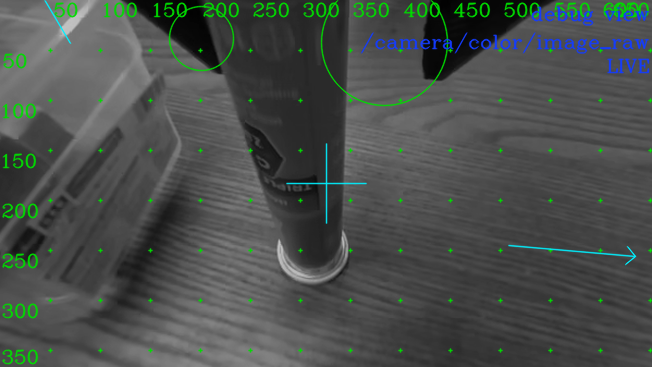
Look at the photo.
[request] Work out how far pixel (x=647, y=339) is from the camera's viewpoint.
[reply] 0.151m
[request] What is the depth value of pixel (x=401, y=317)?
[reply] 0.158m
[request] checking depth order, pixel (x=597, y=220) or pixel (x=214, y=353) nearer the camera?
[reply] Pixel (x=214, y=353)
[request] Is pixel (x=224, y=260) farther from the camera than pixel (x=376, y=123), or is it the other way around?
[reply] Pixel (x=376, y=123)
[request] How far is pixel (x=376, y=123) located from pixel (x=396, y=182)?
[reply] 0.044m
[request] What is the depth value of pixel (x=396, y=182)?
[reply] 0.196m
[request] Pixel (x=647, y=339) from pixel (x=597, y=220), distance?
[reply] 0.058m
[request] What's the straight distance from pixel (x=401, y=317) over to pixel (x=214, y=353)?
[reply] 0.083m
